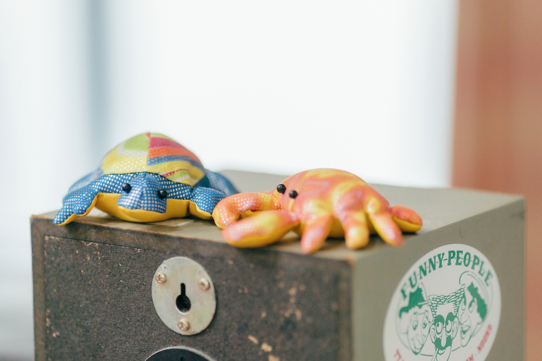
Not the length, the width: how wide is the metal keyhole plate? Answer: 0.035 m
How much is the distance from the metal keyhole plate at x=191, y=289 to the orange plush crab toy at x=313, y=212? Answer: 0.086 m
